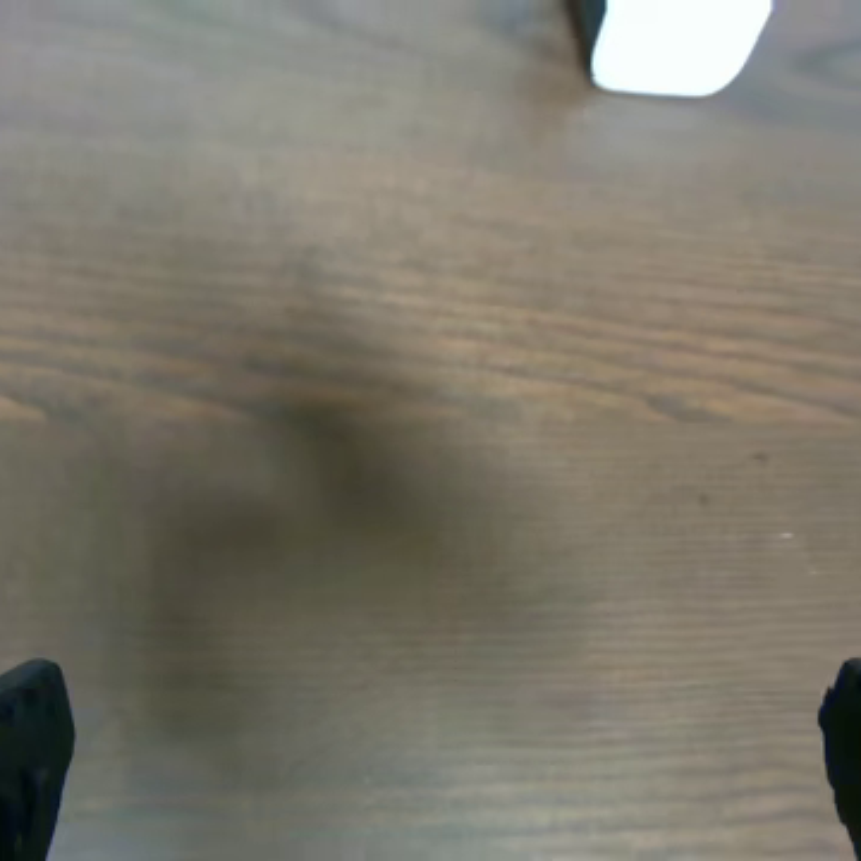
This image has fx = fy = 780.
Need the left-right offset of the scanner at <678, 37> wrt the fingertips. 118 millimeters to the right
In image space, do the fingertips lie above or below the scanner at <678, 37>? below
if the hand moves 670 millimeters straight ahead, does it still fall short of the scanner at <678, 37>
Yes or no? no
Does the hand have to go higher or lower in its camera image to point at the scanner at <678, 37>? up
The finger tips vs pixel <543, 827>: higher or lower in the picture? higher
